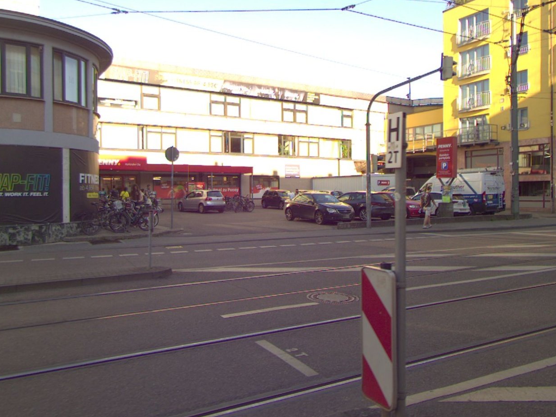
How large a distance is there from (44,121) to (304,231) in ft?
31.6

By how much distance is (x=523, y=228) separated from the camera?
737 inches

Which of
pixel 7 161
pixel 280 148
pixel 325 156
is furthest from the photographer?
pixel 325 156

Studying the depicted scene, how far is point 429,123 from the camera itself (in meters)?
42.5

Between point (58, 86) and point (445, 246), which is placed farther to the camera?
point (58, 86)

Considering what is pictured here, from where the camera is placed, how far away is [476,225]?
20672 mm

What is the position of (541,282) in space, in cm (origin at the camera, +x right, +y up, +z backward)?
(439, -118, -772)

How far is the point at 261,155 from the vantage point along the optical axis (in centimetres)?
3875

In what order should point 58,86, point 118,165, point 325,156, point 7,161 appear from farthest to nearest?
point 325,156 → point 118,165 → point 58,86 → point 7,161

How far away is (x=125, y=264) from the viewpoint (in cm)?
967

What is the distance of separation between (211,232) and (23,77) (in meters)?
7.86

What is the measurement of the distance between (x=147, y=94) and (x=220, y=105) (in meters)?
6.36

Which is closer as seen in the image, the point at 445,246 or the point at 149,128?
the point at 445,246

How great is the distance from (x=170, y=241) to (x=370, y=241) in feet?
20.6

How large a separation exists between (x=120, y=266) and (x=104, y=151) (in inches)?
984

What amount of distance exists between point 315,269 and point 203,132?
29.0m

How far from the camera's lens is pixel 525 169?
3445 cm

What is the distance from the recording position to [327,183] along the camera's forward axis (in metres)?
39.6

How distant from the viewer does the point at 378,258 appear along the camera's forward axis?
10.4 m

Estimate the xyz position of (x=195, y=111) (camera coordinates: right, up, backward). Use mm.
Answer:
(-6696, 7578, -35307)

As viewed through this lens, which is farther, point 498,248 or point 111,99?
point 111,99

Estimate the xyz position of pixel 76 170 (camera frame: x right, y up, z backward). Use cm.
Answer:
(-681, 122, -1453)

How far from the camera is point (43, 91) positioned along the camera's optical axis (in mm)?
13400
